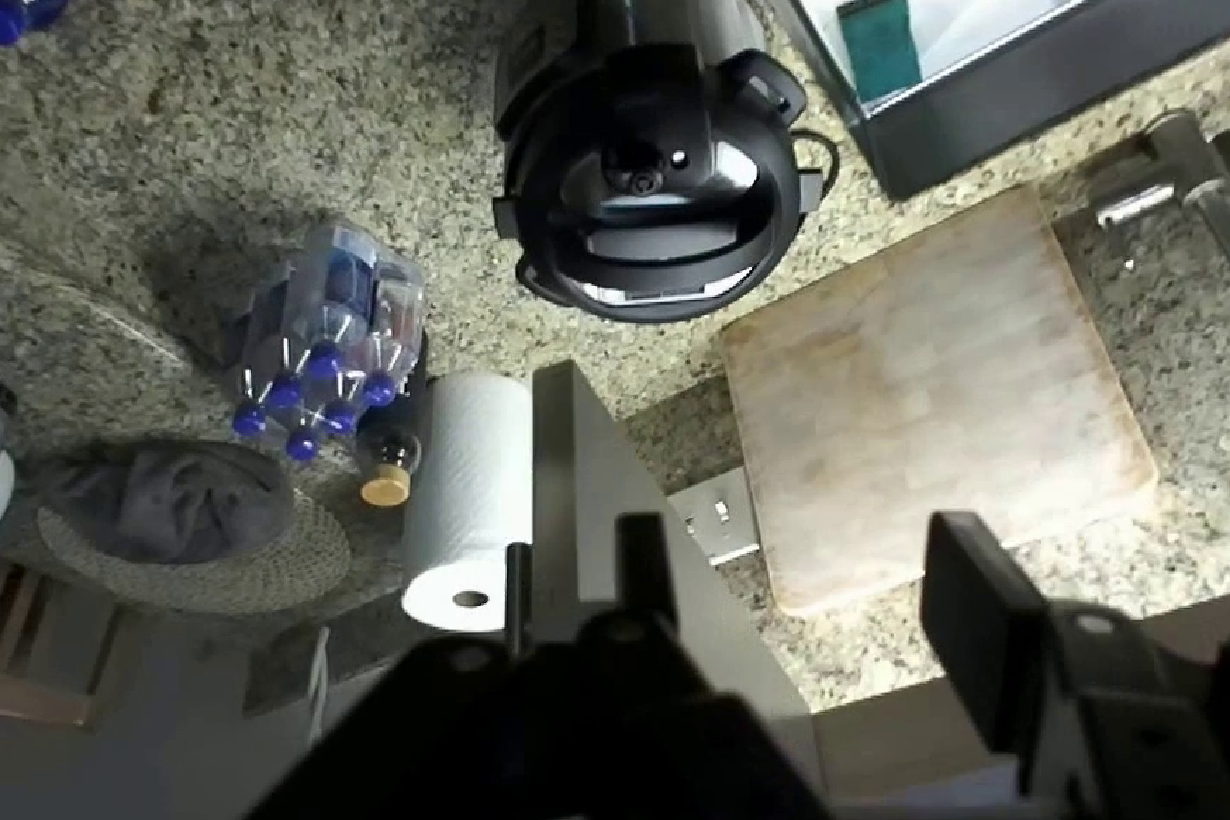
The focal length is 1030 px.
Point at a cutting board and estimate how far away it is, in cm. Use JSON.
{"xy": [929, 398], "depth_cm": 106.0}
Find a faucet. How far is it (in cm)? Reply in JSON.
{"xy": [1205, 173], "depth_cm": 90.9}
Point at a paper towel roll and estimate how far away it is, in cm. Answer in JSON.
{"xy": [473, 483], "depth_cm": 116.0}
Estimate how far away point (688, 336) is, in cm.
123.6
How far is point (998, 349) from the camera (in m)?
1.039
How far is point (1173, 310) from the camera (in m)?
1.001
